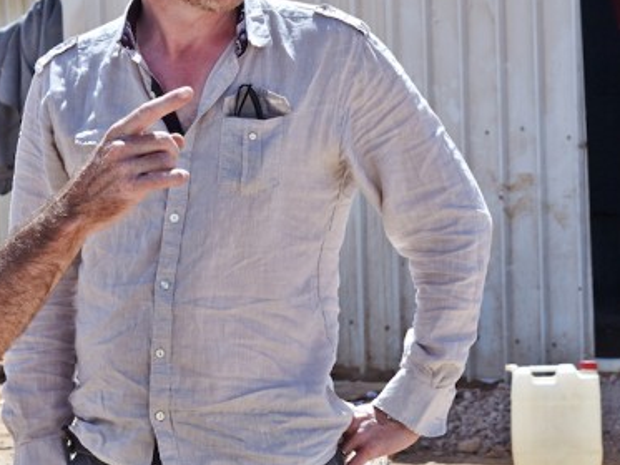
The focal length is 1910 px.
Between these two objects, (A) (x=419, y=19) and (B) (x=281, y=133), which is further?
(A) (x=419, y=19)

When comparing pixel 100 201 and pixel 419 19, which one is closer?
pixel 100 201

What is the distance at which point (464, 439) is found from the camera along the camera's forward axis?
369 inches

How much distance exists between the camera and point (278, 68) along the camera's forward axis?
133 inches

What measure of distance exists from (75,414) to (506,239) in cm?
697

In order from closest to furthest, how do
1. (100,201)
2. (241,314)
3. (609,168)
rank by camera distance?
(100,201), (241,314), (609,168)

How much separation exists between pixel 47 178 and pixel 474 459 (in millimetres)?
5789

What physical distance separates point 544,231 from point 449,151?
22.2 feet

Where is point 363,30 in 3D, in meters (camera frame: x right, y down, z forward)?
(0.10, -0.36, 3.44)

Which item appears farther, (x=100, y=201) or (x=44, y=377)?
(x=44, y=377)

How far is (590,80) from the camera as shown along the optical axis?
39.2 ft

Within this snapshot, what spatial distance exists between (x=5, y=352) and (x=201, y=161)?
48 cm

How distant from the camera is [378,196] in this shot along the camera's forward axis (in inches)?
136

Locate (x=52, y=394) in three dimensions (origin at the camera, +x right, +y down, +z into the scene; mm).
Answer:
(-475, 298, 3522)

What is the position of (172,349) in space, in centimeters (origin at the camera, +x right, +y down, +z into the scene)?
(-24, 20, 332)

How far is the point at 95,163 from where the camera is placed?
2.66 m

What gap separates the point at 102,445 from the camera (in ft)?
11.0

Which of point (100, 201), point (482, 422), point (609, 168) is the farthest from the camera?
point (609, 168)

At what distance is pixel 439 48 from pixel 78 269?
7015 millimetres

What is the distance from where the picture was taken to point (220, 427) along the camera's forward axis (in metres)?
3.29

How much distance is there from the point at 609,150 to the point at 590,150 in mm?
212

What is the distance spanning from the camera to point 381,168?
341 cm

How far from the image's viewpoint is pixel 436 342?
3450 millimetres
